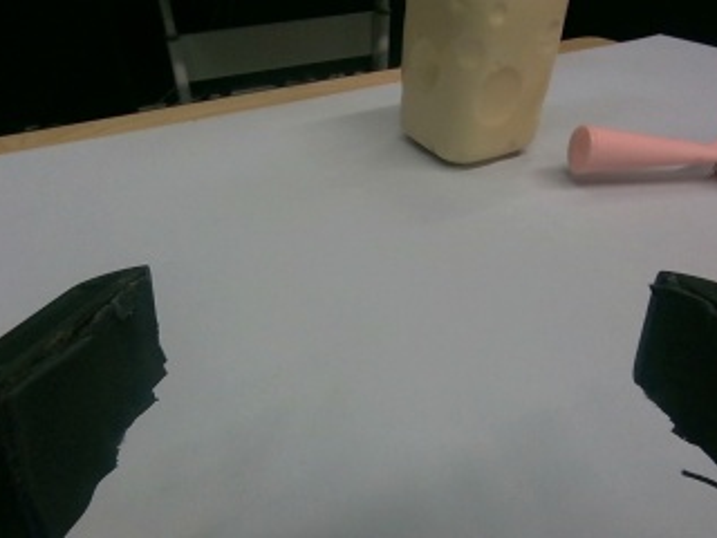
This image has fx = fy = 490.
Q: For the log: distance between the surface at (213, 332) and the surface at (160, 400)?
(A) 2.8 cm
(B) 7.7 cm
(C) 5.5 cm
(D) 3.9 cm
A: D
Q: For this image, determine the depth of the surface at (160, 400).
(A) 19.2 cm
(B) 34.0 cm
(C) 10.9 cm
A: A
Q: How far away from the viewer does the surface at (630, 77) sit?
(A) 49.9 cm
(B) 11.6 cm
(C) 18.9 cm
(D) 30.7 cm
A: A
